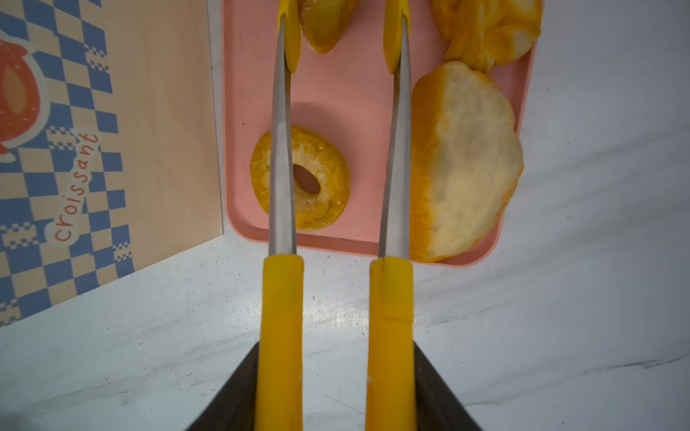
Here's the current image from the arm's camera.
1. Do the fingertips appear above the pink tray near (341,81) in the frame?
No.
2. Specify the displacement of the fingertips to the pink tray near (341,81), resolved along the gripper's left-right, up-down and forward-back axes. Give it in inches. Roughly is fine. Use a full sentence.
Relative to the gripper's fingertips, the pink tray near (341,81) is positioned 0 inches to the right, 4 inches up and 8 inches forward.
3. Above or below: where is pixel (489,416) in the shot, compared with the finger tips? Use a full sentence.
In the shot, pixel (489,416) is below the finger tips.
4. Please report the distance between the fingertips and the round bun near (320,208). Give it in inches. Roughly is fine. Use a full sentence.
From the end effector fingertips to the round bun near (320,208) it is 5 inches.
